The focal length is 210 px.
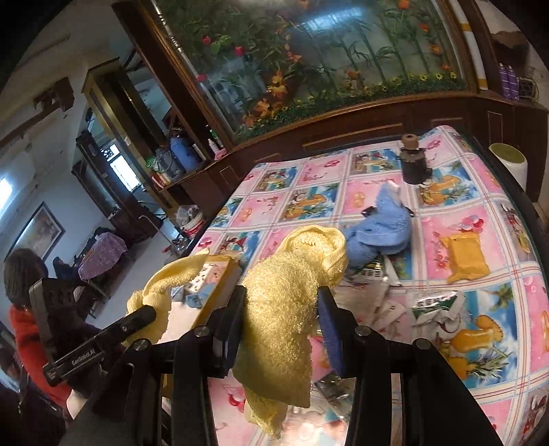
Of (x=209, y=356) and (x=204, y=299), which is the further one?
(x=204, y=299)

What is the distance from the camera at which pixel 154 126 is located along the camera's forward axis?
1.842 metres

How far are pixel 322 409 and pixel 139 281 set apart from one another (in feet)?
10.016

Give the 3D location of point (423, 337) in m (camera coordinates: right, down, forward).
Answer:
(0.166, 0.117, 0.181)

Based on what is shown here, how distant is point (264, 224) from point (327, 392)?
383 millimetres

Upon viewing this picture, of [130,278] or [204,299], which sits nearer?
[204,299]

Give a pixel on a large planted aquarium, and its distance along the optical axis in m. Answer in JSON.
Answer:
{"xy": [326, 58], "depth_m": 0.909}

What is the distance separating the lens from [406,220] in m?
0.200

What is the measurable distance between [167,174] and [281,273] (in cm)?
204.5

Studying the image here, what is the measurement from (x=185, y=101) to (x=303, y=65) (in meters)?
1.018

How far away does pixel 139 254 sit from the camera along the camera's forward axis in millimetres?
3124

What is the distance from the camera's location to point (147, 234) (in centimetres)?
338.6

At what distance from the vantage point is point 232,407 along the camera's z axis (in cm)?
21.3

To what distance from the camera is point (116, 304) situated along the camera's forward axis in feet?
7.546

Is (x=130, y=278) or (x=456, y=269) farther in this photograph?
(x=130, y=278)

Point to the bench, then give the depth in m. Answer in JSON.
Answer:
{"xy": [446, 220], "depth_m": 0.267}

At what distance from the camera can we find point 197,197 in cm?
184.0

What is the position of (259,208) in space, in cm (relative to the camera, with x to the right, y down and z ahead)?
(-5.6, -7.6, 57.1)

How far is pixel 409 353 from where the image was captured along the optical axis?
6.1cm
